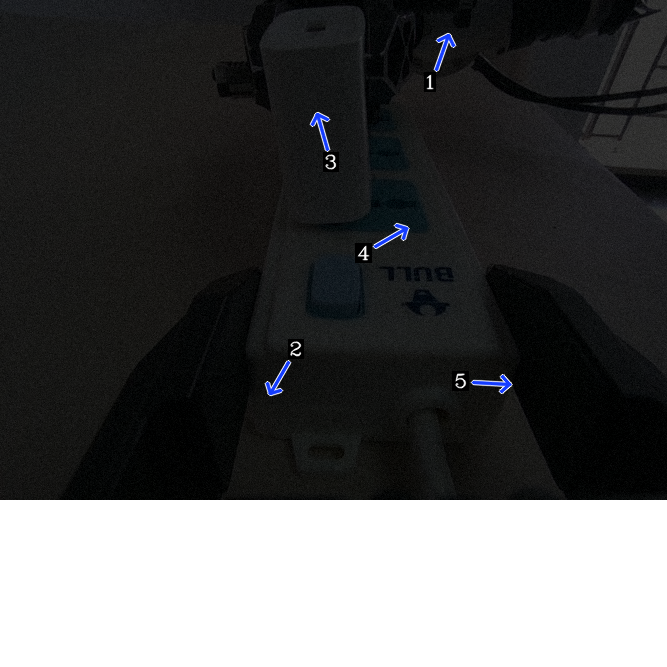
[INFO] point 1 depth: 224 mm
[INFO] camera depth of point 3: 96 mm
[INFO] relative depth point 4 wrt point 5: 34 mm
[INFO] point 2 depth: 87 mm
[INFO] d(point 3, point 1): 169 mm
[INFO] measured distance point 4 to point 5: 50 mm
